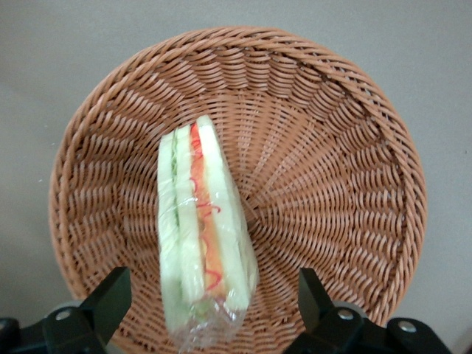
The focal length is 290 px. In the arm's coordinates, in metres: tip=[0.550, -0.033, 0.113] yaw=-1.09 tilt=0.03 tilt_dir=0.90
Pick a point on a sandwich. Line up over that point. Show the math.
Sandwich: pixel (199, 220)
Going straight down, the gripper lands at: (216, 272)
Error right in the picture ≈ -0.011 m
Error up in the picture ≈ 0.026 m
Picture right, in the arm's axes = (cos(yaw), sin(yaw)) = (cos(-1.09), sin(-1.09)) = (0.462, -0.887)
Picture up, in the arm's axes = (-sin(yaw), cos(yaw)) = (0.887, 0.462)
Move = error right × picture right + error up × picture up = -0.011 × (0.462, -0.887) + 0.026 × (0.887, 0.462) = (0.018, 0.022) m
New position = tip + move = (0.550, -0.033) + (0.018, 0.022) = (0.568, -0.011) m
Length of the move = √(0.018² + 0.022²) = 0.028 m
Already lined up (within 0.02 m)? 0.028 ≥ 0.02, so no
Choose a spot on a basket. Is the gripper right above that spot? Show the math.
Basket: pixel (331, 184)
Going straight down, the gripper lands at: (216, 272)
Error right in the picture ≈ 0.095 m
Error up in the picture ≈ 0.036 m
Picture right, in the arm's axes = (cos(yaw), sin(yaw)) = (cos(-1.09), sin(-1.09)) = (0.462, -0.887)
Picture up, in the arm's axes = (-sin(yaw), cos(yaw)) = (0.887, 0.462)
Move = error right × picture right + error up × picture up = 0.095 × (0.462, -0.887) + 0.036 × (0.887, 0.462) = (0.076, -0.068) m
New position = tip + move = (0.550, -0.033) + (0.076, -0.068) = (0.626, -0.101) m
Length of the move = √(0.076² + (-0.068)²) = 0.102 m
Lined up (within 0.02 m)? 0.102 ≥ 0.02, so no
